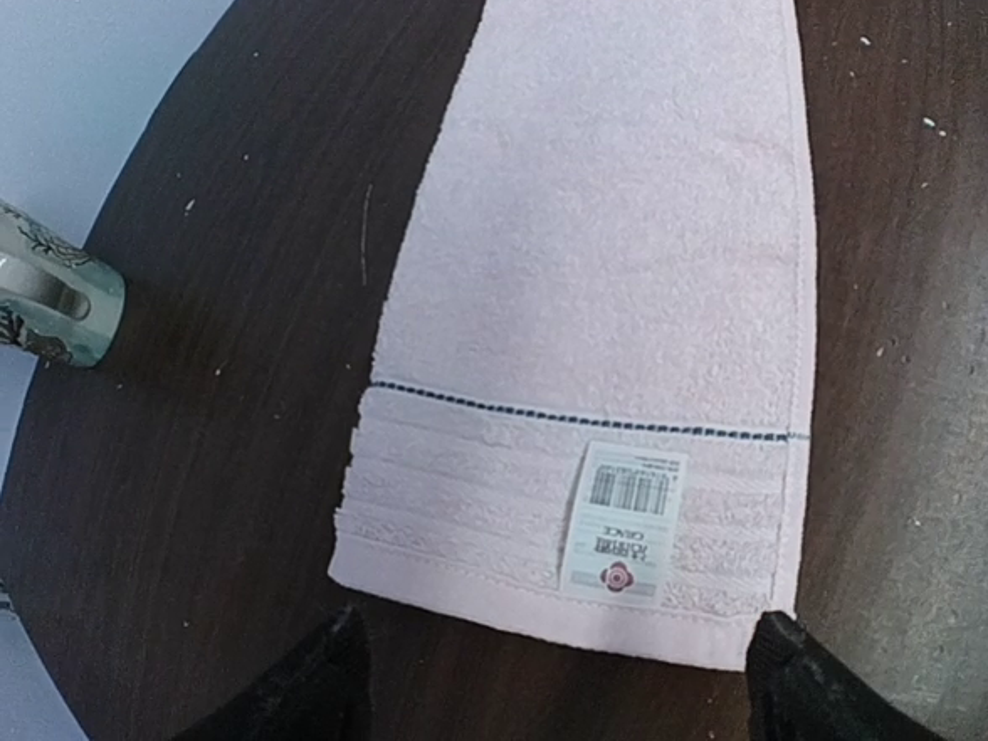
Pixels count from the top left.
lateral delta fingertips to the towel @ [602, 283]
Use a full sentence.
Answer: Centering the tool tip on the towel calls for a sideways translation of 0.015 m right.
how much up/down does the arm need to go, in the end effector's frame, to face the mug straight on
Use a full sentence.
Answer: In gripper coordinates, the vertical delta from the gripper's pointing axis to the mug is 0.015 m up.
Distance between end-effector fingertips and the white label? Tell me briefly.
Answer: Distance from the fingertips to the white label: 0.081 m.
how far ahead of the gripper tips is the mug along its axis
Use a full sentence.
Answer: The remaining forward travel before the fingers are even with the mug is 0.178 m.
